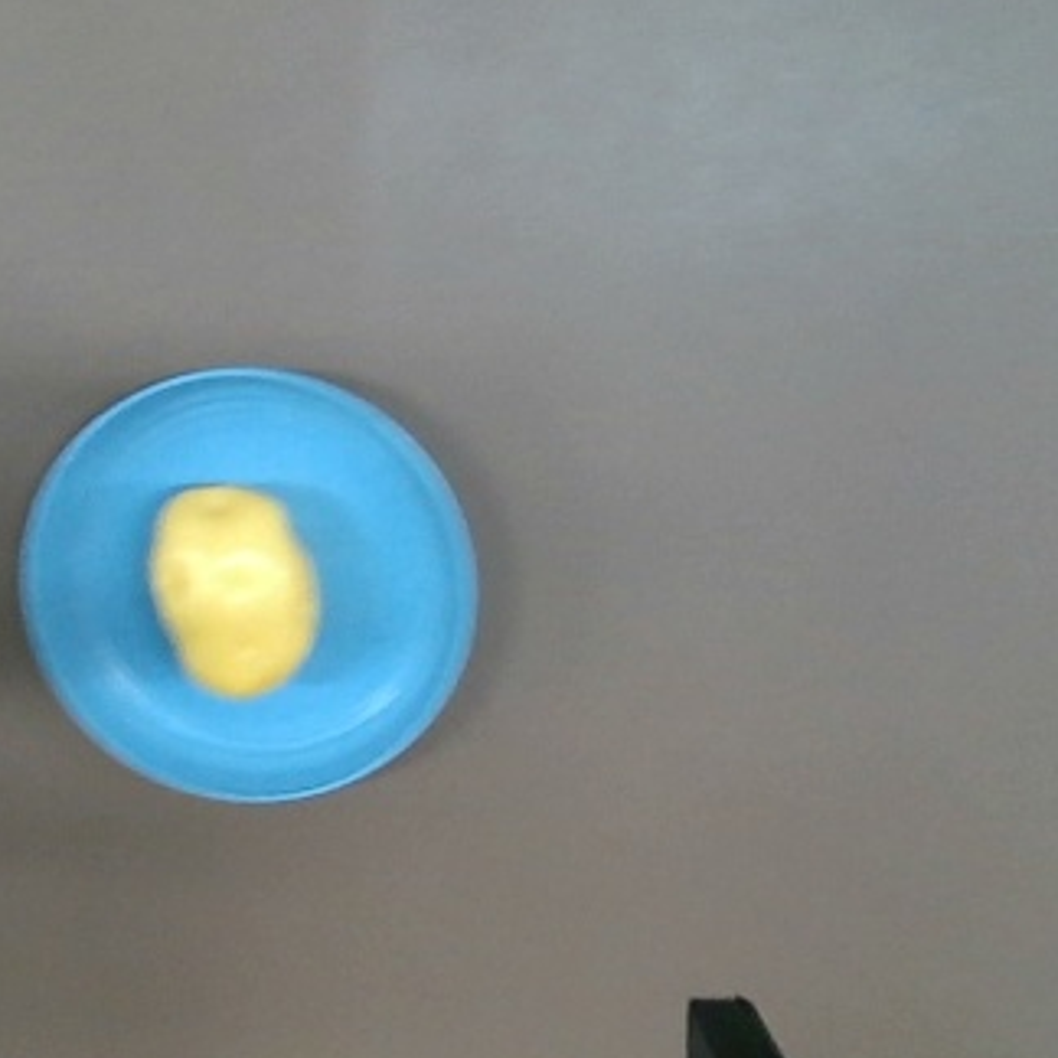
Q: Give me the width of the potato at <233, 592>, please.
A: 6.7 centimeters or so.
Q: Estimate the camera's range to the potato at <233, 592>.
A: 51.8 centimeters from the camera.
